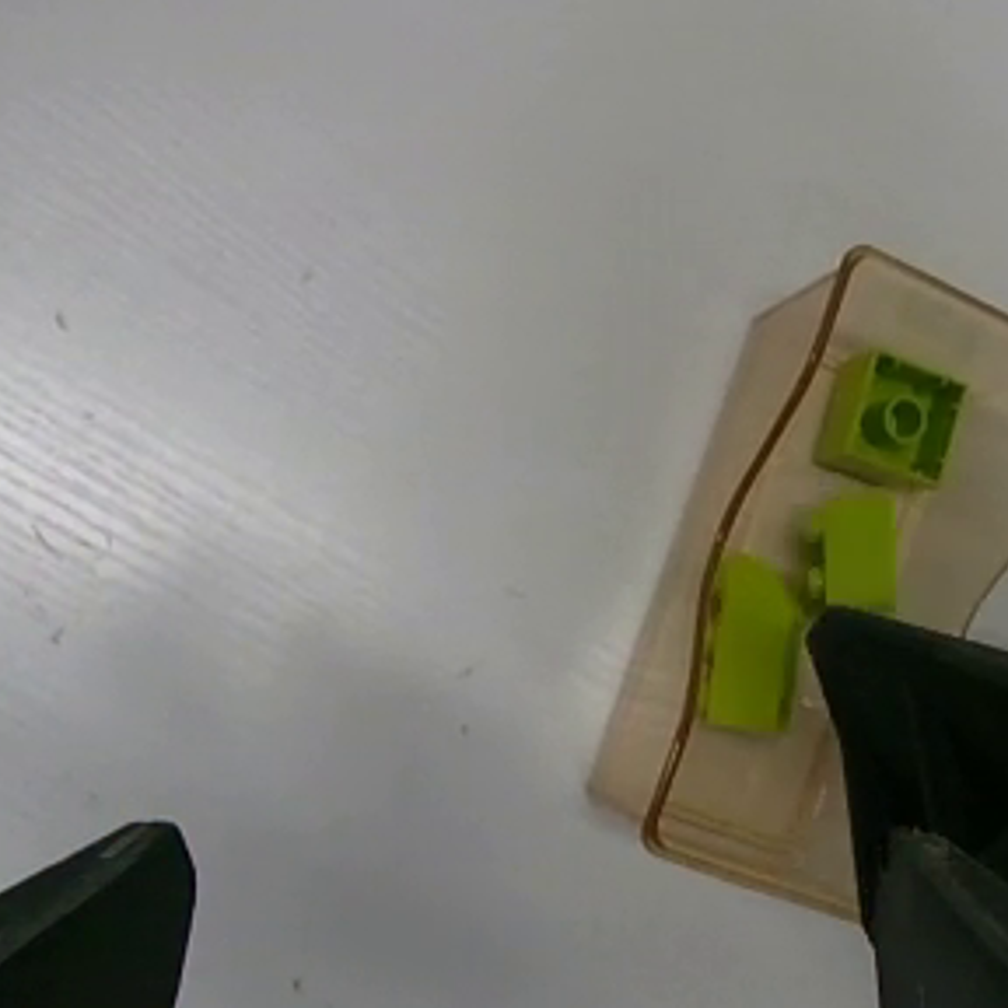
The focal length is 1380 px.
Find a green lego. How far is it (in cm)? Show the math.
Pixel: (890, 418)
Endpoints: (873, 482), (908, 361)
Size in pixels = sqrt((908 - 873)**2 + (482 - 361)**2) = 126 px
Actual size ~ 3.6 cm
Depth = focal length * actual size / size in pixels = 1380 * 3.6 / 126 = 39.4 cm
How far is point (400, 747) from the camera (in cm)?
38.4
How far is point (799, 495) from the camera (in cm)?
40.8
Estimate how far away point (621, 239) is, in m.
0.39
